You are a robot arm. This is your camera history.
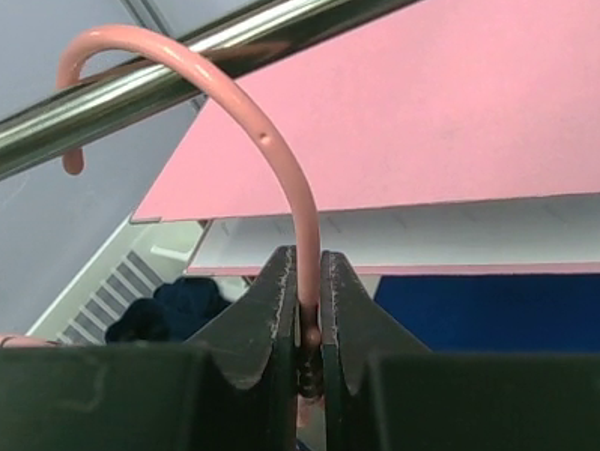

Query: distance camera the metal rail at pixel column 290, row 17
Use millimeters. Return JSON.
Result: {"estimate_mm": 87}
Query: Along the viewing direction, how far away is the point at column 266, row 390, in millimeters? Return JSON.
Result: {"estimate_mm": 73}
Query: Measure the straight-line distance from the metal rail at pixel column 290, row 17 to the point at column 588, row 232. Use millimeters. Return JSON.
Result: {"estimate_mm": 240}
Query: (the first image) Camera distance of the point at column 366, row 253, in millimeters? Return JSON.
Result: {"estimate_mm": 338}
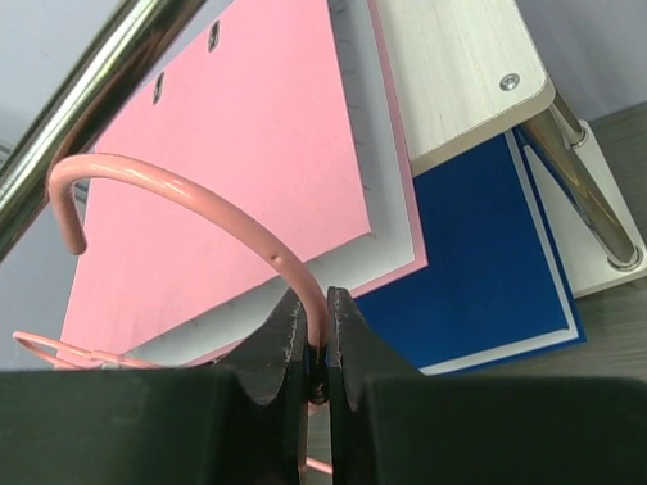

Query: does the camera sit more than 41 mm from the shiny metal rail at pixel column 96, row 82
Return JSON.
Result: {"estimate": true}
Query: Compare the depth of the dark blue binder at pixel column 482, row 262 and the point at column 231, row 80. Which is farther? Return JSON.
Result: {"estimate": "dark blue binder at pixel column 482, row 262"}
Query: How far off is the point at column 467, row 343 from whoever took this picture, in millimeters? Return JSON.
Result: {"estimate_mm": 497}
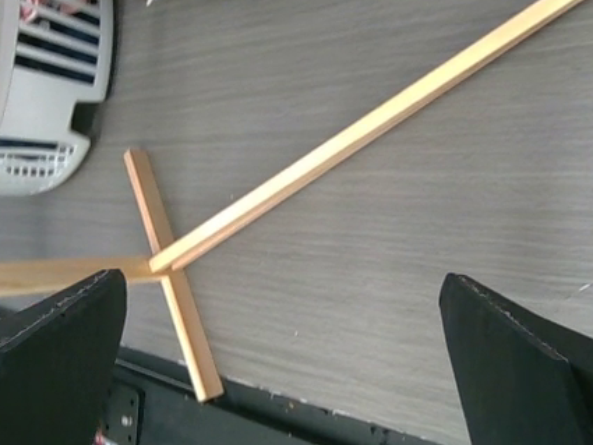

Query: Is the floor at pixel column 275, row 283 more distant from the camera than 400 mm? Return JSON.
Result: {"estimate": true}
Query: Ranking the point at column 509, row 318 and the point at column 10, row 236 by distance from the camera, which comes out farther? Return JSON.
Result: {"estimate": "point at column 10, row 236"}
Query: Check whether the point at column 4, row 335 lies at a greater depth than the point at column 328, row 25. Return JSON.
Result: {"estimate": false}
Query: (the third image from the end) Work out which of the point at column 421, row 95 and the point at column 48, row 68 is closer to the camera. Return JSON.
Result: {"estimate": "point at column 421, row 95"}
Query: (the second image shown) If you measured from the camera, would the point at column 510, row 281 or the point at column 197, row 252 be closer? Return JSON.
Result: {"estimate": "point at column 197, row 252"}
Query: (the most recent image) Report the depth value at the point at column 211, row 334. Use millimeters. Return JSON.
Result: {"estimate_mm": 540}
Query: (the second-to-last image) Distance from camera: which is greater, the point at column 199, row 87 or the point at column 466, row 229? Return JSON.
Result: {"estimate": "point at column 466, row 229"}
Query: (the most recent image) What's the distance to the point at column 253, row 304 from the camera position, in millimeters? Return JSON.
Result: {"estimate_mm": 510}
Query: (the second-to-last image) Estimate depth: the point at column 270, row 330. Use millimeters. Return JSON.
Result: {"estimate_mm": 105}
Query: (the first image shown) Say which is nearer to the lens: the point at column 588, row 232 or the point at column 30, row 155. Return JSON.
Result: {"estimate": "point at column 30, row 155"}
